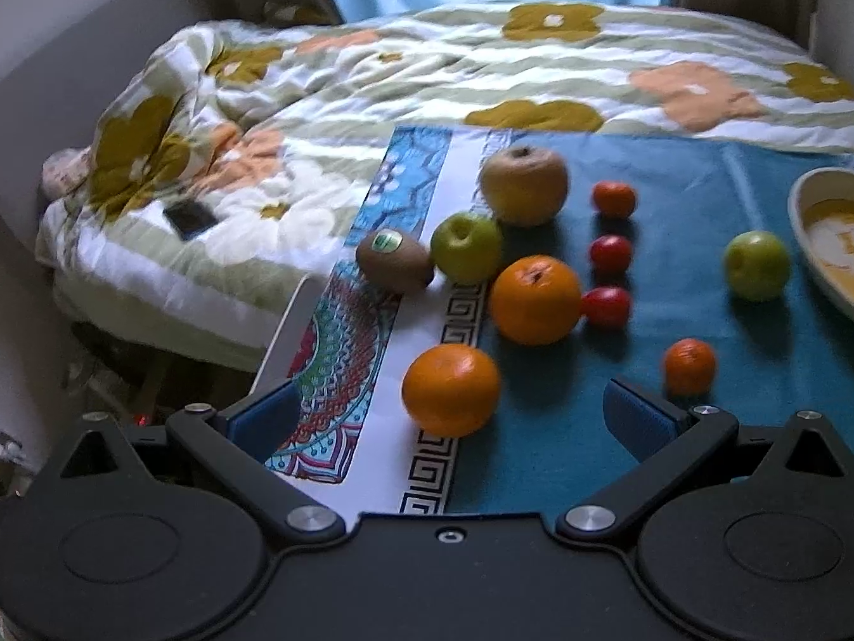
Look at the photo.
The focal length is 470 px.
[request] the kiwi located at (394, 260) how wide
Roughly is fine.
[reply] 6 centimetres
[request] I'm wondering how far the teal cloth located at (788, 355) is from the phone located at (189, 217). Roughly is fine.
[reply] 92 centimetres
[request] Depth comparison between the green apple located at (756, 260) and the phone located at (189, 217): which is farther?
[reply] the phone
